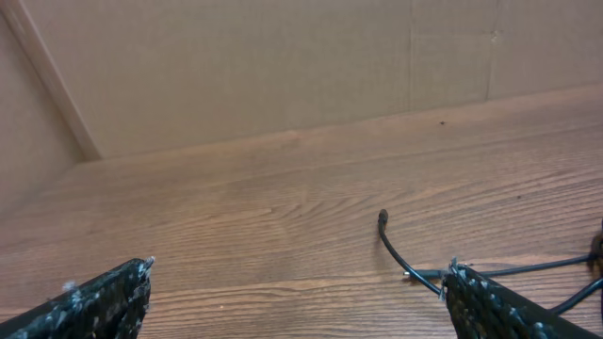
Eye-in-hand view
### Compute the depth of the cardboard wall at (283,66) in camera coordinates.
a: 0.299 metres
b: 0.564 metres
b: 0.564 metres

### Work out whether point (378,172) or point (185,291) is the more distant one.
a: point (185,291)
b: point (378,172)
b: point (378,172)

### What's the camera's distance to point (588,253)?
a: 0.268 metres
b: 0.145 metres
a: 0.268 metres

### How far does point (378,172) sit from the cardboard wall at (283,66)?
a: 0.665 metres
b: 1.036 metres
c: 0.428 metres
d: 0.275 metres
d: 0.275 metres

